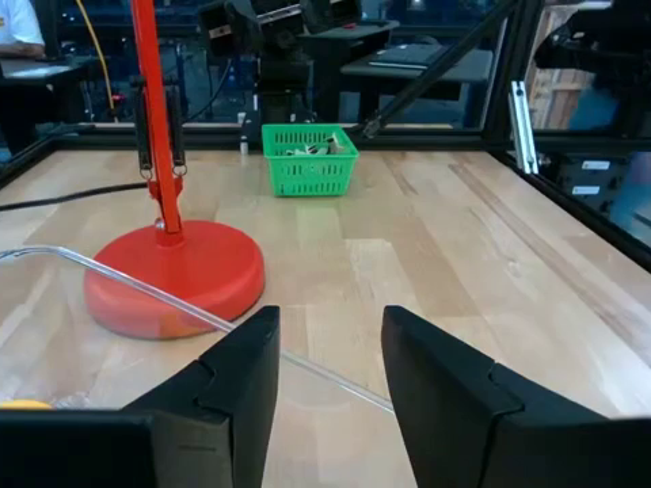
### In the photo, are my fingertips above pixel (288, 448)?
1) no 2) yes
2)

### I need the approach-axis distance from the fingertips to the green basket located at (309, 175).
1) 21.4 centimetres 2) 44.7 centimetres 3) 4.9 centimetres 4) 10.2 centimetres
2)

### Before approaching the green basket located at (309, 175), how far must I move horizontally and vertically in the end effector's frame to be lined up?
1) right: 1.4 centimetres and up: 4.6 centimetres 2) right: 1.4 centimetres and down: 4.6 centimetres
2)

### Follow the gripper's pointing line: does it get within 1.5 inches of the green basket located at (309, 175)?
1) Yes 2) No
2)

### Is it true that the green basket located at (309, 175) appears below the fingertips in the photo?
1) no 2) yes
1)

